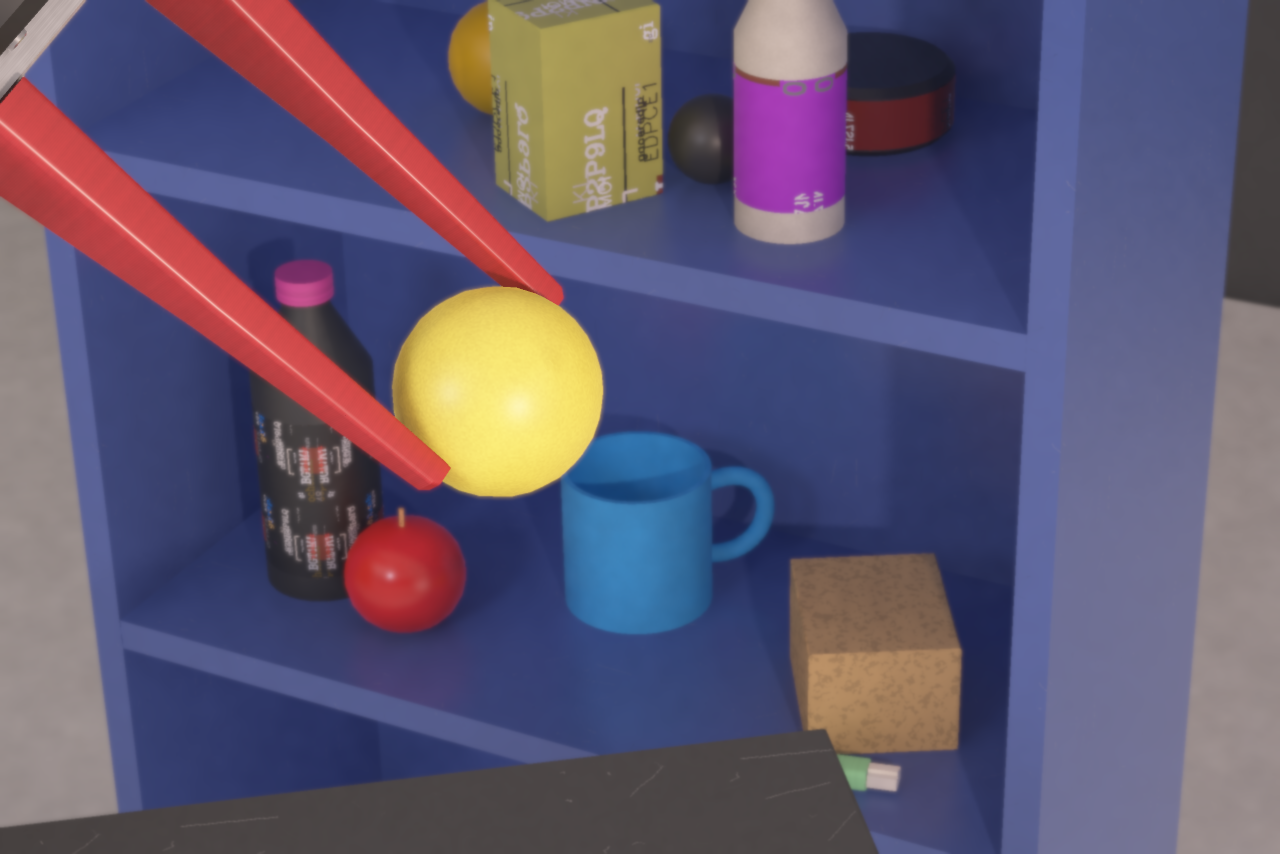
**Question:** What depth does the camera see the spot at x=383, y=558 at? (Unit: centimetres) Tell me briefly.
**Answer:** Around 152 cm.

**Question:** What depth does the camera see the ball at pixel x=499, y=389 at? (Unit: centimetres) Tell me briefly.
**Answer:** Around 57 cm.

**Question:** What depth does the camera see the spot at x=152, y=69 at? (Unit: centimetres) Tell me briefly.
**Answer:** Around 149 cm.

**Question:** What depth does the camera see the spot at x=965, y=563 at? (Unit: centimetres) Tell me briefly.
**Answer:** Around 159 cm.

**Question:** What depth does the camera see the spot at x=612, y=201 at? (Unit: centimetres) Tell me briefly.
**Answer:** Around 135 cm.

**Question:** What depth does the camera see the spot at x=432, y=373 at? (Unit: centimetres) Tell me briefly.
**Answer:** Around 57 cm.

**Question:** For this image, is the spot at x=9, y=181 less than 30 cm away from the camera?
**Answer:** no

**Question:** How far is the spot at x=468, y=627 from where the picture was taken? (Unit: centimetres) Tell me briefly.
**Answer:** Roughly 155 cm.

